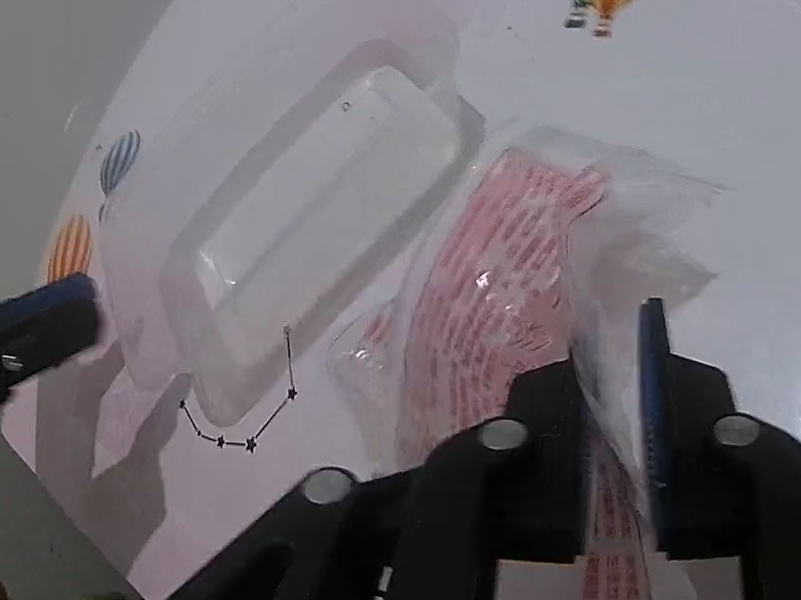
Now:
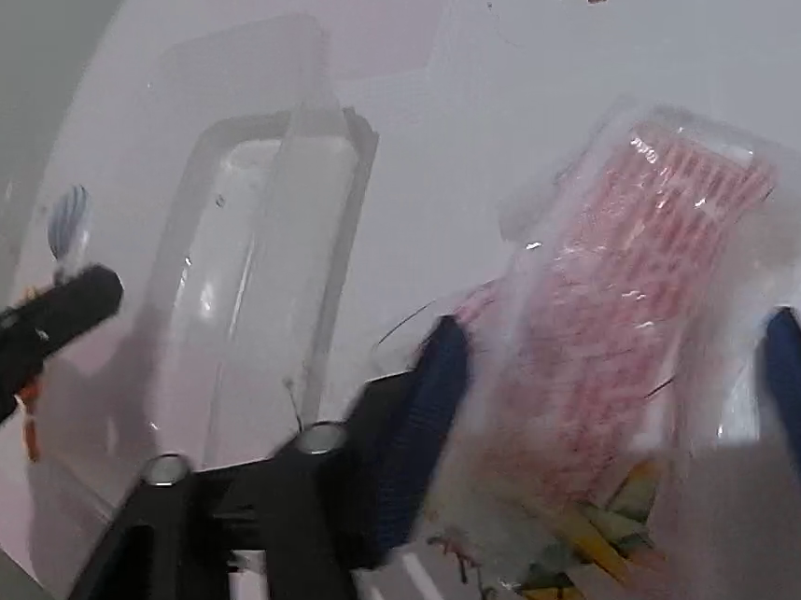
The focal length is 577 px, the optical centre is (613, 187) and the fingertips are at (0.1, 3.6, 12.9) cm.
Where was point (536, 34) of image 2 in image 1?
[542, 62]
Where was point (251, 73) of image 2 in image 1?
[298, 56]
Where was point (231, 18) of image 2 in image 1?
[288, 2]
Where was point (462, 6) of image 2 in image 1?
[487, 25]
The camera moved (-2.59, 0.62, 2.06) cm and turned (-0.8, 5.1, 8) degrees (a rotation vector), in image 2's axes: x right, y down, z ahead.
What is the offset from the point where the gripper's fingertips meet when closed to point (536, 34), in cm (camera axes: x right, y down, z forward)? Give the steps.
In image 1: (542, 62)
Lens distortion: small
With the camera's turn undone = (542, 62) rotated by (0.8, -5.1, -8) degrees = (471, 66)
Disparity in x = 471 − 536 = -65 px
Pixels from centre = 471 − 613 = -142 px
Depth = (focal length × move right − pixels from centre × move ahead) / disparity = (577 × (-2.59) − (-142) × 2.06) / (-65) = (-1494.43 − (-292.52)) / (-65) = -1201.91 / (-65) = 18.5 cm
Right of the camera ≈ -2.6 cm
Down from the camera ≈ -5.0 cm
Offset = (right, down, depth) − fingertips = (-2.6, -5.0, 18.5) − (0.1, 3.6, 12.9) = (-2.7, -8.6, 5.6) cm
Would the fingertips close on that exact spot? no
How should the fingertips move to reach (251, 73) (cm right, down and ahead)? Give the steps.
In image 1: (298, 56)
Lens distortion: too large to triangulate
Estimated depth ≈ 21.5 cm
Right of the camera ≈ -16.0 cm
Down from the camera ≈ -5.0 cm
Offset = (right, down, depth) − fingertips = (-16.0, -5.0, 21.5) − (0.1, 3.6, 12.9) = (-16.1, -8.6, 8.6) cm
Would the fingertips close on that exact spot? no
